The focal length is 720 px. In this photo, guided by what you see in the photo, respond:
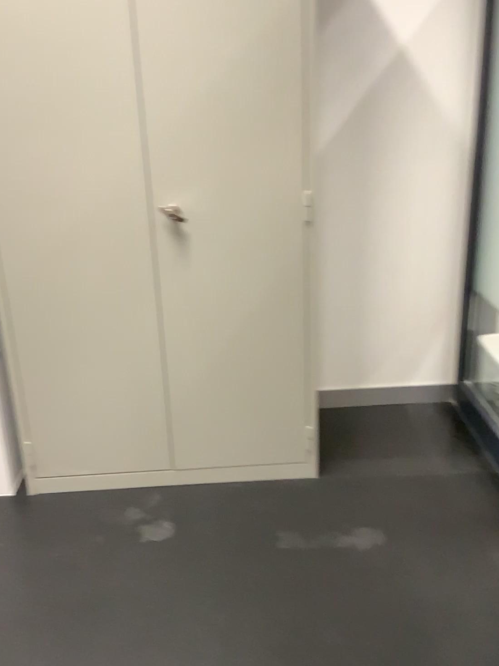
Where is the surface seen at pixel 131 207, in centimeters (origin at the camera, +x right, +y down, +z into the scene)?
(-35, -38, 214)

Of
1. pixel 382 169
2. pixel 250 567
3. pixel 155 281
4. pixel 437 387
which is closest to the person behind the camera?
pixel 250 567

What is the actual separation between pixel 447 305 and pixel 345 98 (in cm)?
91

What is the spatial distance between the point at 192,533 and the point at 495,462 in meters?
1.06

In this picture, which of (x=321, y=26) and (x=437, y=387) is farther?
(x=437, y=387)

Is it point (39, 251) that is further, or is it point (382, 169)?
point (382, 169)

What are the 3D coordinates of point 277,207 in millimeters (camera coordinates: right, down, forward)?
(85, -379, 2158)

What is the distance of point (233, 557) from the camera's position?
212 centimetres

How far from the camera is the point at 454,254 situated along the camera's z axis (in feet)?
9.16

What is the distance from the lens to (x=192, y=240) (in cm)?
219

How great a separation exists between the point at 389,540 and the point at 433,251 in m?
1.16

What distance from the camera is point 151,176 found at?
2106 mm

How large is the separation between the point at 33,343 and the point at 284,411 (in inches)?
33.3

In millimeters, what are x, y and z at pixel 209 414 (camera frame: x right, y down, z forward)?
(-134, 273, 2414)

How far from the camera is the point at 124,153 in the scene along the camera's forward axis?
207 cm

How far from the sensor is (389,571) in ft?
6.71

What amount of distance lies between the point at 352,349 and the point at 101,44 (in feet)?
5.07

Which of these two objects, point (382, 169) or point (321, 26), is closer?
point (321, 26)

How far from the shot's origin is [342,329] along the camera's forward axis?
114 inches

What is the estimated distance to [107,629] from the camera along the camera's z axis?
1.87 meters

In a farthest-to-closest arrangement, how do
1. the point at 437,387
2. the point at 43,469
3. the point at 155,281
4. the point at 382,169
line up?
the point at 437,387 → the point at 382,169 → the point at 43,469 → the point at 155,281

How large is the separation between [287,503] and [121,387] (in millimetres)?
664

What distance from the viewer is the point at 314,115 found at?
2556 mm
